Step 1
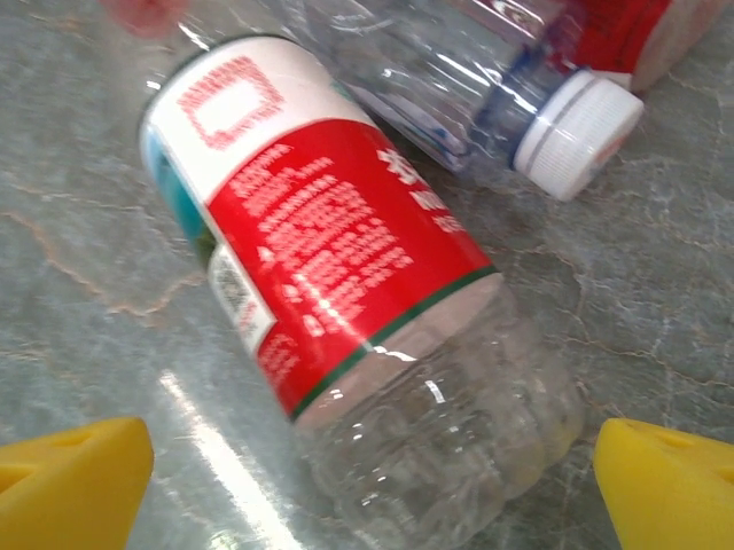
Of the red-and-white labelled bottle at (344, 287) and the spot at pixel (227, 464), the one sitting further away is the spot at pixel (227, 464).
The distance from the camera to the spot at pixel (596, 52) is 132 millimeters.
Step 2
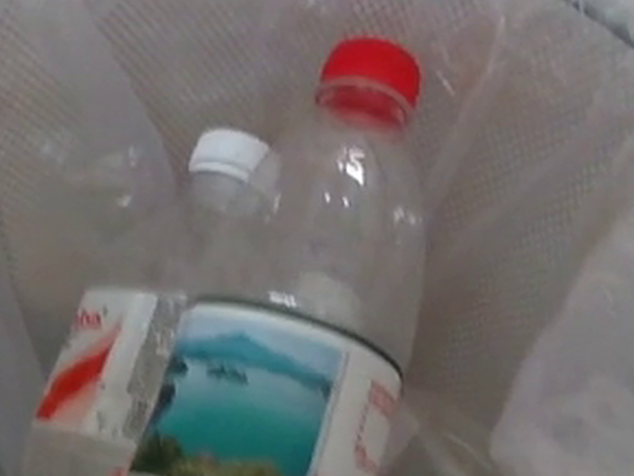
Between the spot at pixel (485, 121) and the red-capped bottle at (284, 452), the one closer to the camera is the red-capped bottle at (284, 452).
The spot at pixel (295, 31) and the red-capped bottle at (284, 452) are 142 millimeters apart.
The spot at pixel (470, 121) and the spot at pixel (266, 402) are 115 millimeters apart.
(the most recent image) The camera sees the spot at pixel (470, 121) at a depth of 267 millimeters.
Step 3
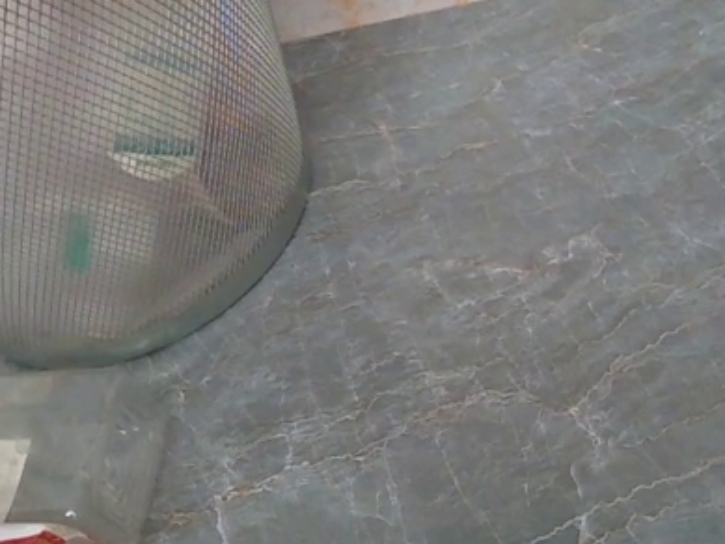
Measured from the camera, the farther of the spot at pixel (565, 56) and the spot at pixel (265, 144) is the spot at pixel (565, 56).
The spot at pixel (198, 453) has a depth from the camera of 303 millimeters.
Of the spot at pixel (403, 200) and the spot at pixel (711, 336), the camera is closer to the spot at pixel (711, 336).
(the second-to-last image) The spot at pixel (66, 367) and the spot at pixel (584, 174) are 163 millimeters apart.
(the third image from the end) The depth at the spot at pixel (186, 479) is 150 millimeters.
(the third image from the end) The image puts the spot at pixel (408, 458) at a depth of 92 millimeters.
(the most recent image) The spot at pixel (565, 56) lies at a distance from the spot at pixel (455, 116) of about 72 millimeters.
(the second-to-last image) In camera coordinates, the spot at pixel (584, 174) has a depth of 236 millimeters.
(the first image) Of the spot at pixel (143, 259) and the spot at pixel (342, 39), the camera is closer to the spot at pixel (342, 39).
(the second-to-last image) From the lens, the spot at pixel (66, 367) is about 262 millimeters away.
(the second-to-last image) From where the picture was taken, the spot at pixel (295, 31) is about 279 millimeters away.
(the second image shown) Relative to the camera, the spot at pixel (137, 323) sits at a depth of 259 millimeters.
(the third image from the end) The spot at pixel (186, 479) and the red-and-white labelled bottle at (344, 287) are 105 millimeters apart.
